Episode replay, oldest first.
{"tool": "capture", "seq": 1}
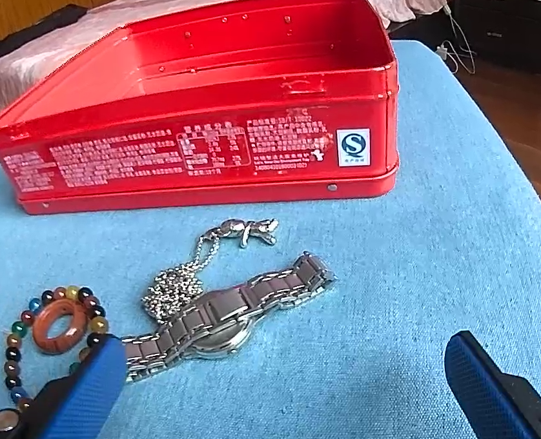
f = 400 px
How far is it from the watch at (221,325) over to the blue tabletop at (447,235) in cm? About 10.7cm.
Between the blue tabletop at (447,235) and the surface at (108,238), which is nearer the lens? That's the blue tabletop at (447,235).
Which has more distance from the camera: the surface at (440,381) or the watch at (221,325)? The watch at (221,325) is further.
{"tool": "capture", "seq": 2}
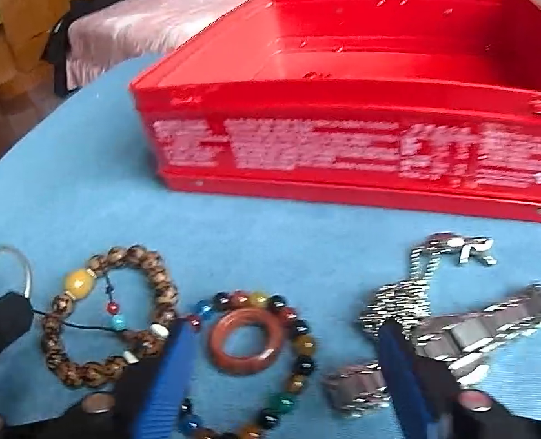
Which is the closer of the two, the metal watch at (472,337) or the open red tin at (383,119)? The metal watch is closest.
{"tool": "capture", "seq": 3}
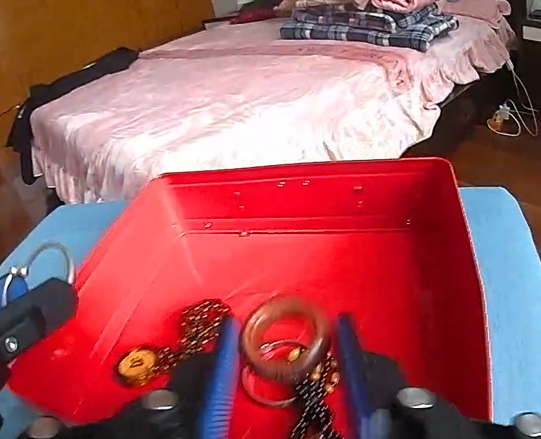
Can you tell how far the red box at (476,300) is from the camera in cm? Approximately 16.5cm.
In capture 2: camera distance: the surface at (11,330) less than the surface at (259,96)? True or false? true
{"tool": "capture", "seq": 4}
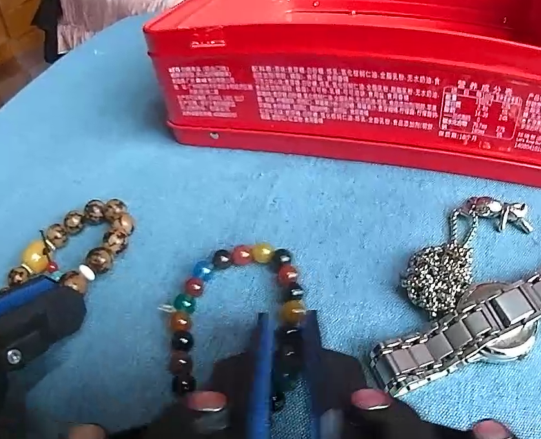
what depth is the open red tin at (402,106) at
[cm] The depth is 15.3cm.
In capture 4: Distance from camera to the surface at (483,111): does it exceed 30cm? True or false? false
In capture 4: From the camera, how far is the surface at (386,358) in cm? 10.9cm from the camera.
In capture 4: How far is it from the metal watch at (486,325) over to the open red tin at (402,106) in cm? roughly 9.3cm
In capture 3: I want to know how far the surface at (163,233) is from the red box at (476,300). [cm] Approximately 26.3cm.
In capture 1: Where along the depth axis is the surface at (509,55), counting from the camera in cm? 153.2cm or so.
